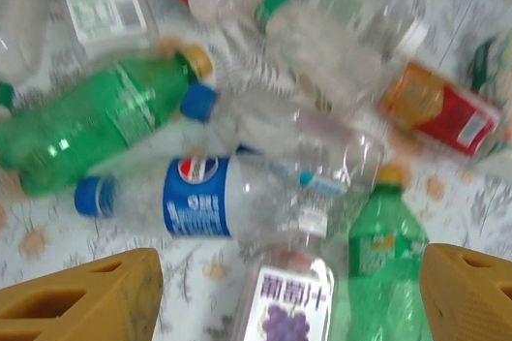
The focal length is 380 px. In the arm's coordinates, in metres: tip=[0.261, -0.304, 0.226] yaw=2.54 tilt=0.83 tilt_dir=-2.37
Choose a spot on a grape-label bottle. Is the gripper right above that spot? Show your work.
Grape-label bottle: at (292, 312)
Where the gripper would land: (231, 268)
Gap right in the picture ≈ 0.040 m
Gap up in the picture ≈ -0.028 m
Picture right, in the arm's axes = (cos(yaw), sin(yaw)) = (cos(2.54), sin(2.54)) = (-0.824, 0.566)
Picture up, in the arm's axes = (-sin(yaw), cos(yaw)) = (-0.566, -0.824)
Move = gap right * picture right + gap up * picture up = 0.040 * (-0.824, 0.566) + (-0.028) * (-0.566, -0.824) = (-0.017, 0.046) m
Goal = tip + move = (0.261, -0.304) + (-0.017, 0.046) = (0.244, -0.258) m
Length of the move = sqrt((-0.017)^2 + 0.046^2) = 0.049 m
Lined up (within 0.02 m)? 0.049 >= 0.02, so no
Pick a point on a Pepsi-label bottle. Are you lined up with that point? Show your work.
Pepsi-label bottle: at (195, 196)
Where the gripper would land: (231, 268)
Gap right in the picture ≈ -0.029 m
Gap up in the picture ≈ 0.043 m
Picture right, in the arm's axes = (cos(yaw), sin(yaw)) = (cos(2.54), sin(2.54)) = (-0.824, 0.566)
Picture up, in the arm's axes = (-sin(yaw), cos(yaw)) = (-0.566, -0.824)
Move = gap right * picture right + gap up * picture up = -0.029 * (-0.824, 0.566) + 0.043 * (-0.566, -0.824) = (0.000, -0.052) m
Goal = tip + move = (0.261, -0.304) + (0.000, -0.052) = (0.261, -0.356) m
Length of the move = sqrt(0.000^2 + (-0.052)^2) = 0.052 m
Lined up (within 0.02 m)? 0.052 >= 0.02, so no
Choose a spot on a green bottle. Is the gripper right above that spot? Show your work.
Green bottle: at (389, 268)
Where the gripper would land: (231, 268)
Gap right in the picture ≈ 0.110 m
Gap up in the picture ≈ -0.001 m
Picture right, in the arm's axes = (cos(yaw), sin(yaw)) = (cos(2.54), sin(2.54)) = (-0.824, 0.566)
Picture up, in the arm's axes = (-sin(yaw), cos(yaw)) = (-0.566, -0.824)
Move = gap right * picture right + gap up * picture up = 0.110 * (-0.824, 0.566) + (-0.001) * (-0.566, -0.824) = (-0.090, 0.063) m
Goal = tip + move = (0.261, -0.304) + (-0.090, 0.063) = (0.171, -0.241) m
Length of the move = sqrt((-0.090)^2 + 0.063^2) = 0.110 m
Lined up (within 0.02 m)? 0.110 >= 0.02, so no
